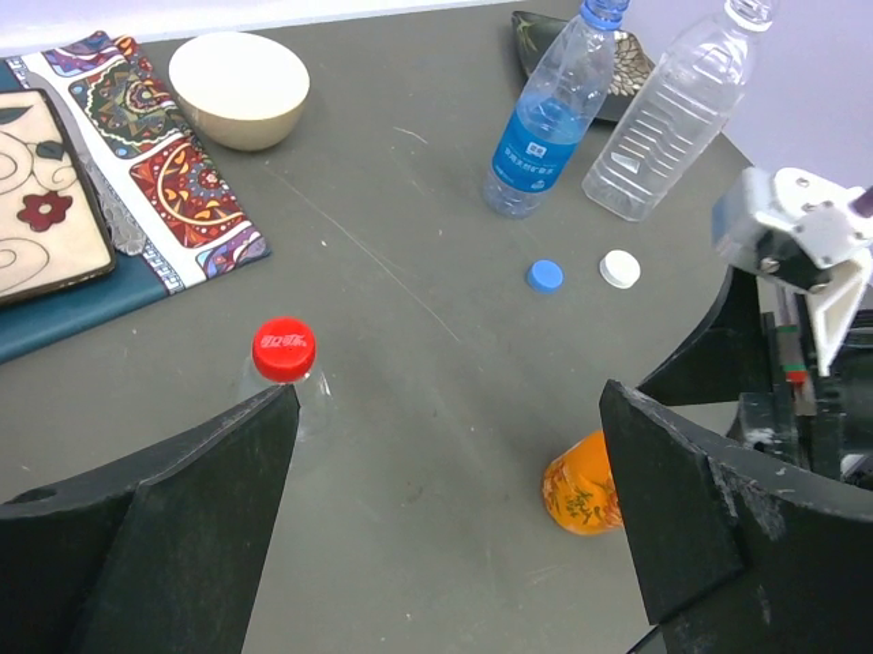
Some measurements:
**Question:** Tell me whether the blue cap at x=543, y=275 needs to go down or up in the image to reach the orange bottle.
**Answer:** down

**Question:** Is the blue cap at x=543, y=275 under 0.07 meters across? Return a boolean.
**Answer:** True

